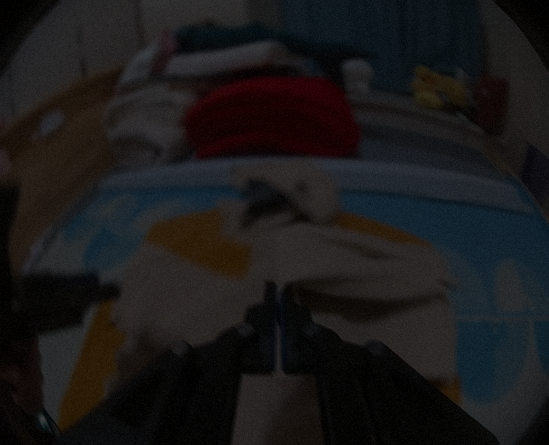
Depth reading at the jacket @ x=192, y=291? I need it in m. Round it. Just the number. 0.31
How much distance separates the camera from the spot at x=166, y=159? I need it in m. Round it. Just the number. 0.69
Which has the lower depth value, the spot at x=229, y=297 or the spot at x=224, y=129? spot at x=229, y=297
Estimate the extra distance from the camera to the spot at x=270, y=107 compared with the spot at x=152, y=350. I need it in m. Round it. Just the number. 0.28
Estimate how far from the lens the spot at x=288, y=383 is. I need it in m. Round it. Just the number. 0.20
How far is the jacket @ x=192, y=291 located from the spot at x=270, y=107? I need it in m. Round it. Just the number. 0.50
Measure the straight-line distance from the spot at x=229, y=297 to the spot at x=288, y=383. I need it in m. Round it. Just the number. 0.15
